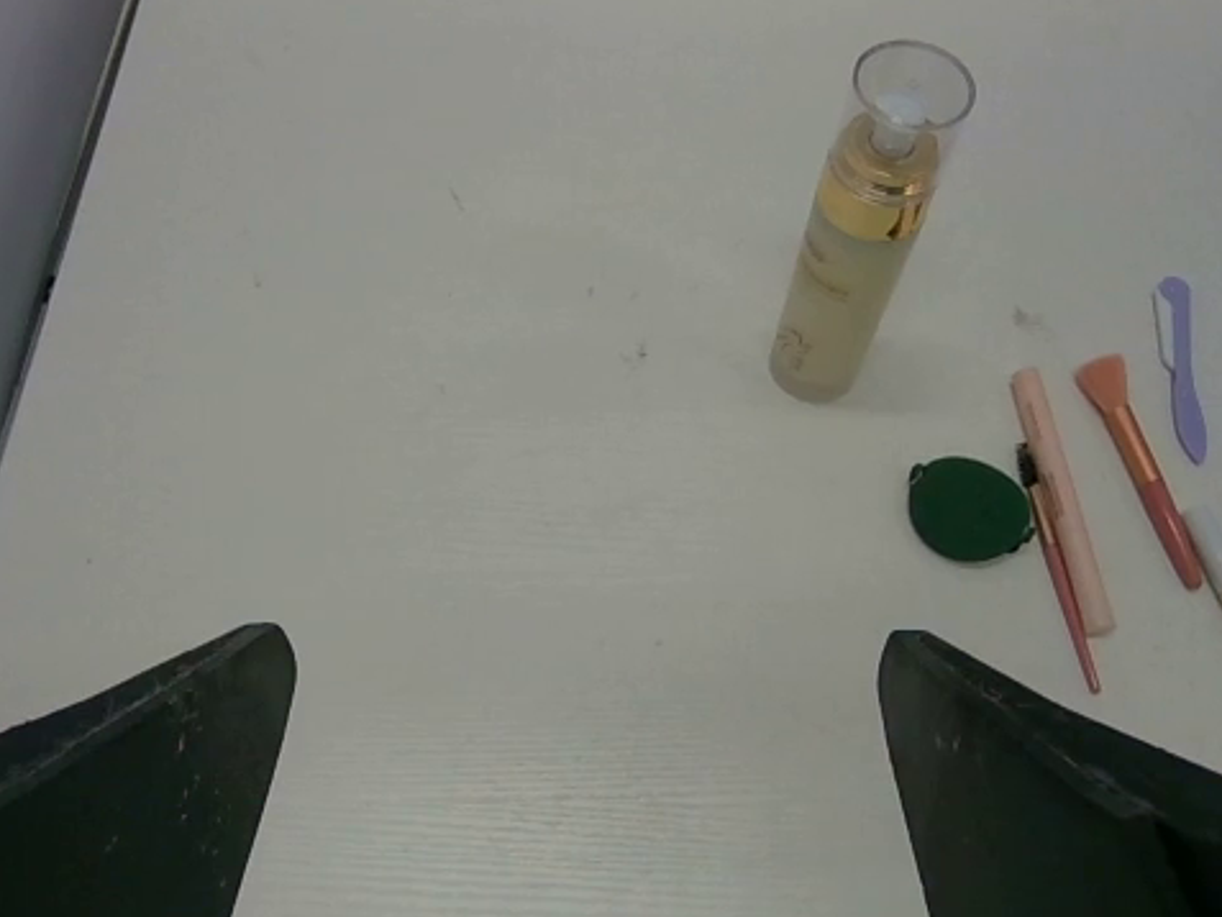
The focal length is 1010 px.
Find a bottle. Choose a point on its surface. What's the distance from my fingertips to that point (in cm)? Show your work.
Where the fingertips would meet: pixel (585, 648), depth ≈ 14.9 cm
Bottle: pixel (915, 88), depth ≈ 33.2 cm
Forward = object depth − fingertip depth = 33.2 − 14.9 = 18.3 cm
Right of the fingertips ≈ 10.4 cm
Down from the fingertips ≈ -16.6 cm
Distance = √(forward² + right² + down²) = √(18.3² + 10.4² + (-16.6)²) = 26.8 cm
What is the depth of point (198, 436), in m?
0.45
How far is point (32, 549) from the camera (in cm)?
42.5
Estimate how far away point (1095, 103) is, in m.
0.55
